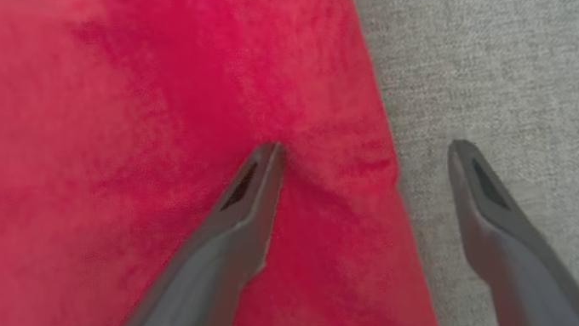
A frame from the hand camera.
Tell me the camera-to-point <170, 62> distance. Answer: 10.0 centimeters
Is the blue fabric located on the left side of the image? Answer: The fabric on the left side of the image is red, not blue.
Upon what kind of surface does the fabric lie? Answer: On a grey, woven-looking surface
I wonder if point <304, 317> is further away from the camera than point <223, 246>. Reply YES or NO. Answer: YES
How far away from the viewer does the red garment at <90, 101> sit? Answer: 9.9 centimeters
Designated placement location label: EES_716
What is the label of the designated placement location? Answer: The label of the designated placement location is EES_716.
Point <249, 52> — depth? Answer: 9.8 centimeters
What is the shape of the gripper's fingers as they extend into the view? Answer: They are elongated and taper towards narrow, rounded tips.
